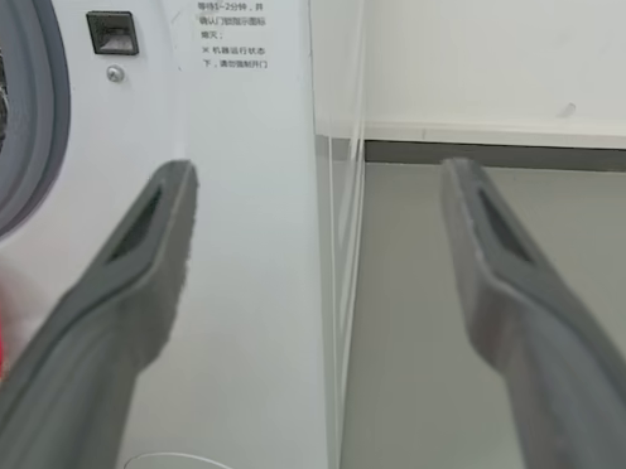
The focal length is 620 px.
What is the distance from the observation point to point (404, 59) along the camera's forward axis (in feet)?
2.943

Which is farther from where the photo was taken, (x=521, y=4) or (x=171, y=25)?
(x=521, y=4)

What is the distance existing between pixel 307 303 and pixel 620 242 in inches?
25.04

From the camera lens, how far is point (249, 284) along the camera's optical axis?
37.0cm

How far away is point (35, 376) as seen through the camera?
0.244 ft

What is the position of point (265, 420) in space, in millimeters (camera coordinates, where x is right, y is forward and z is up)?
(-34, 464, -131)

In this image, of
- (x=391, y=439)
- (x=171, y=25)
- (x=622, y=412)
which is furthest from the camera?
(x=391, y=439)

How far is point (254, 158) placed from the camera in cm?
30.8

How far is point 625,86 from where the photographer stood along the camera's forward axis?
0.866 metres

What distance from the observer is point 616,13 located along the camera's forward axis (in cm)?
79.8

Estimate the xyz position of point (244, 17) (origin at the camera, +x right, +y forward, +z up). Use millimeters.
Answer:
(-30, 257, 94)

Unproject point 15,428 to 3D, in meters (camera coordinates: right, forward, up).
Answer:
(-0.032, 0.069, -0.021)

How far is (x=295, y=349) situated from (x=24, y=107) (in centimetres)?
21.6

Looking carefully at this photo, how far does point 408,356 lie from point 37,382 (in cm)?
69.4

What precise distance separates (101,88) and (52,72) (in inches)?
1.03

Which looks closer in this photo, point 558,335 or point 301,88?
point 558,335

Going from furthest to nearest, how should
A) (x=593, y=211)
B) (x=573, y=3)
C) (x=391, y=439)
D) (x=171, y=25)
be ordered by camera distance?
1. (x=593, y=211)
2. (x=573, y=3)
3. (x=391, y=439)
4. (x=171, y=25)

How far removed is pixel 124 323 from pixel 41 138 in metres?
0.290

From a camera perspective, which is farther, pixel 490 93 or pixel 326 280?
pixel 490 93

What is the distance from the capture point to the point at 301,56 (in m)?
0.268

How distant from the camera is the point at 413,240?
0.889 metres

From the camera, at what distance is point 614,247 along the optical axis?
0.844m

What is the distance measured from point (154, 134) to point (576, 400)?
0.289 m
